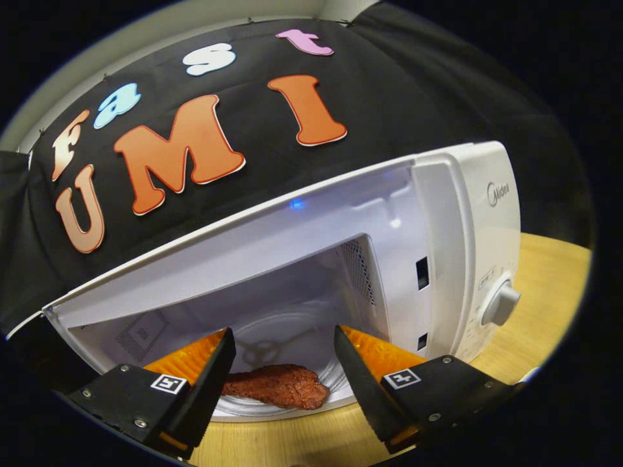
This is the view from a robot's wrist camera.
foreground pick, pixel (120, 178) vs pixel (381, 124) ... Pixel (120, 178).
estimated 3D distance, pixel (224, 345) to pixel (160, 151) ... 0.56 metres.
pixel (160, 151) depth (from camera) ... 0.40 metres.
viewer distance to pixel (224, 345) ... 0.11 metres.
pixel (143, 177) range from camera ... 0.40 metres.
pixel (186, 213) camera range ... 0.44 metres.
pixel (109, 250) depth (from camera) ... 0.39 metres.
